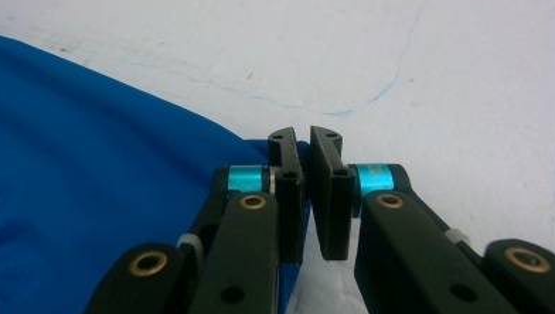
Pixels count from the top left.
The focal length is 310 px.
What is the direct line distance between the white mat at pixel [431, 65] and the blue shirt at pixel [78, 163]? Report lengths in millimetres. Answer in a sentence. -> The white mat at pixel [431, 65] and the blue shirt at pixel [78, 163] are 190 mm apart.
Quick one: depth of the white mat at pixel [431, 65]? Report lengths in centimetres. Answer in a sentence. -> The white mat at pixel [431, 65] has a depth from the camera of 16.1 cm.
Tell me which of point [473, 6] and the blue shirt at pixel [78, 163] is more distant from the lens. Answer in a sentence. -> From the camera's viewpoint, the farther of point [473, 6] and the blue shirt at pixel [78, 163] is point [473, 6].
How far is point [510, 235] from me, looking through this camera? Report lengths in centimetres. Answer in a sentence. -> In this image, the depth of point [510, 235] is roughly 11.3 cm.
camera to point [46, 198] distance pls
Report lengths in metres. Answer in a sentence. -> The estimated depth of point [46, 198] from the camera is 0.148 m.
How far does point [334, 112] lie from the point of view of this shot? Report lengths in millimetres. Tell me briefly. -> The camera sees point [334, 112] at a depth of 154 mm.
